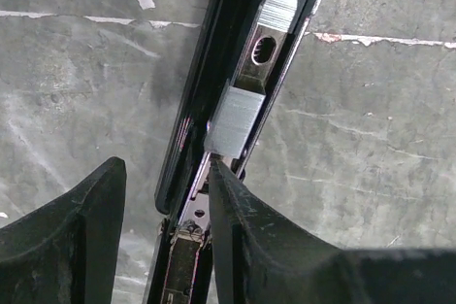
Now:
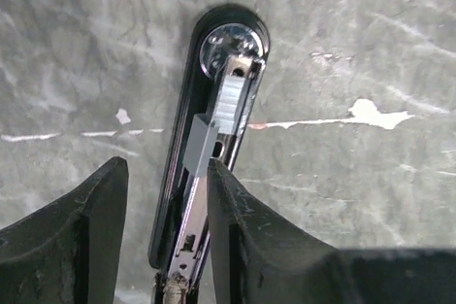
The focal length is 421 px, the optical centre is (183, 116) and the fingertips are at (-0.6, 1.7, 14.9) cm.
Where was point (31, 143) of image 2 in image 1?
[16, 22]
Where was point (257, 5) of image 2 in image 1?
out of view
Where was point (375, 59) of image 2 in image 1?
out of view
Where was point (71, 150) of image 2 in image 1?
[69, 38]
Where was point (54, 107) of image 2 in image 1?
out of view
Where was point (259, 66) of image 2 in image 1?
out of view
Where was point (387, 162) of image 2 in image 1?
out of view
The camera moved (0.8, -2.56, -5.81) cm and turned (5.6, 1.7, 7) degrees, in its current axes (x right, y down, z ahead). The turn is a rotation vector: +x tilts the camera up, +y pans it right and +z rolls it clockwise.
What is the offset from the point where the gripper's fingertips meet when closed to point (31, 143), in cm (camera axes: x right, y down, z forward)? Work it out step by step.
Match in image 1: (16, 22)
Lens distortion: small
With the camera's turn undone = (16, 22) rotated by (-5.6, -1.7, -7) degrees = (-4, 85)
Shift in y = 85 - 143 = -58 px
Pixels from centre = 85 - 116 = -31 px
Depth = (focal length × move down - pixels from centre × move ahead) / shift = (421 × (-2.56) - (-31) × (-5.81)) / (-58) = (-1077.76 - 180.11) / (-58) = -1257.87 / (-58) = 21.7 cm
Right of the camera = (x - centre x) × depth / focal length = (31 - 183) × 21.7 / 421 = -7.8 cm
Down from the camera = (y - centre y) × depth / focal length = (143 - 116) × 21.7 / 421 = 1.4 cm
Offset = (right, down, depth) - fingertips = (-7.8, 1.4, 21.7) - (-0.6, 1.7, 14.9) = (-7.2, -0.3, 6.8) cm
Between the fingers? no
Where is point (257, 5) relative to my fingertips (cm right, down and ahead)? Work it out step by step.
Match in image 1: out of view, so can't triangulate
Depth by eye ≈ 19.5 cm
Right of the camera = (x - centre x) × depth / focal length = (257 - 183) × 19.5 / 421 = 3.4 cm
Down from the camera = (y - centre y) × depth / focal length = (5 - 116) × 19.5 / 421 = -5.1 cm
Offset = (right, down, depth) - fingertips = (3.4, -5.1, 19.5) - (-0.6, 1.7, 14.9) = (4.0, -6.8, 4.6) cm
Between the fingers? no
